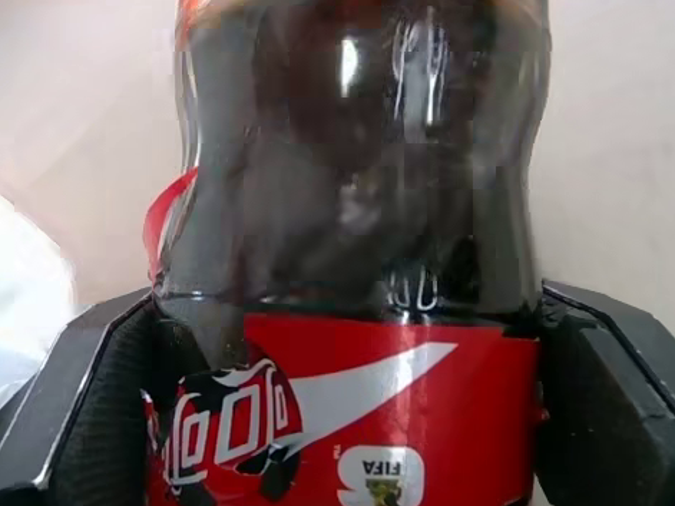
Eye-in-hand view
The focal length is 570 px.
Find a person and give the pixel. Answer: I don't see the person anywhere in the frame.
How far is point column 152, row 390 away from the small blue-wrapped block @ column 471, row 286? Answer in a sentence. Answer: I can't find the small blue-wrapped block in this picture.
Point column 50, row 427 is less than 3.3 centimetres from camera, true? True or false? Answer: false
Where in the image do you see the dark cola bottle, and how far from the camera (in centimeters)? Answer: column 354, row 273, 7.1 centimetres
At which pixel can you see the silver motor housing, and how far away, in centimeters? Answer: No silver motor housing in view, so I can't say.
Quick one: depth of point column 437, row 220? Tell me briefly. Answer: 7.2 centimetres from the camera.
